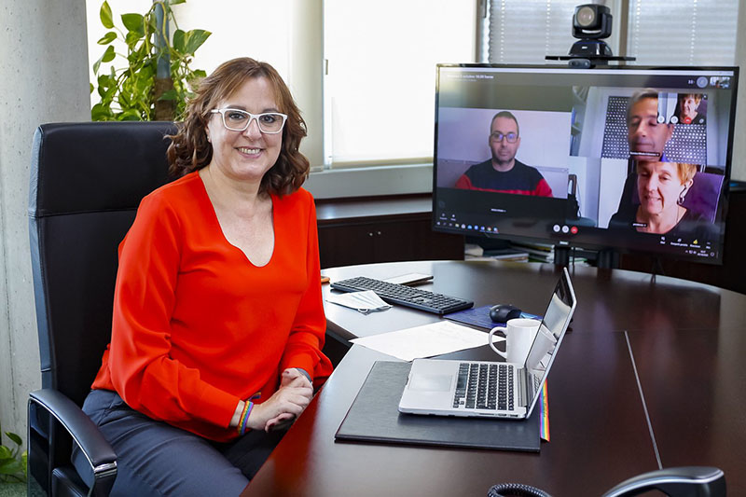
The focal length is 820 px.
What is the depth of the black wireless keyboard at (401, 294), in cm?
222.9
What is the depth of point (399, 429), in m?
1.360
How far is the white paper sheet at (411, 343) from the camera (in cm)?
186.4
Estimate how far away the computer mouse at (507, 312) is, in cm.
203.3
